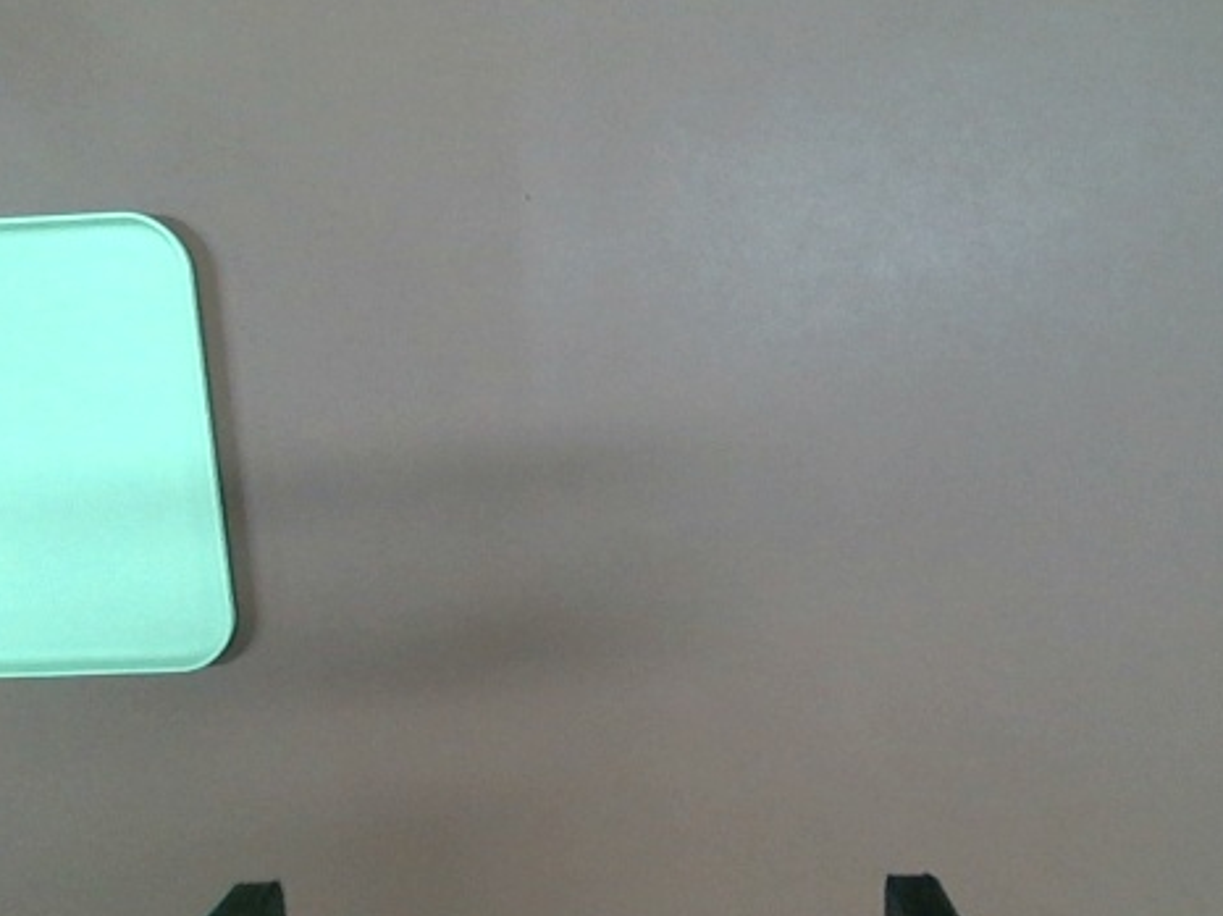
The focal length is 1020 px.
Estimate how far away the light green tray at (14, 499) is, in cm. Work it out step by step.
Actual size ≈ 26.7 cm
Edges: (7, 221), (22, 675)
Size in pixels = √((22 − 7)² + (675 − 221)²) = 454 px
Distance from the camera = focal length × actual size / size in pixels = 1020 × 26.7 / 454 = 60.0 cm
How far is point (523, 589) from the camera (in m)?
0.60
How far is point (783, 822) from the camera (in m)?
0.62
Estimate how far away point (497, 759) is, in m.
0.62
